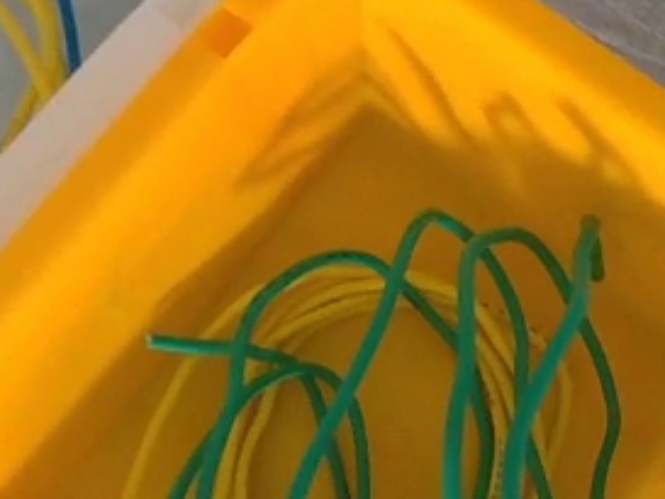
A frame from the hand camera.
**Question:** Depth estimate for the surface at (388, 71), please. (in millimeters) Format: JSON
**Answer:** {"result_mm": 191}

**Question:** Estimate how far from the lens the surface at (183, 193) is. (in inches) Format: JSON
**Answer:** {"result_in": 6.5}

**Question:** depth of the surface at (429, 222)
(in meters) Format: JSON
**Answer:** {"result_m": 0.202}

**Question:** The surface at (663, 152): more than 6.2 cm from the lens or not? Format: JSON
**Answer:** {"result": true}

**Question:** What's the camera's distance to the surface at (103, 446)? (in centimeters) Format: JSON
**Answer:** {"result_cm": 20.6}

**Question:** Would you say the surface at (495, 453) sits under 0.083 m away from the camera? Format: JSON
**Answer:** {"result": false}

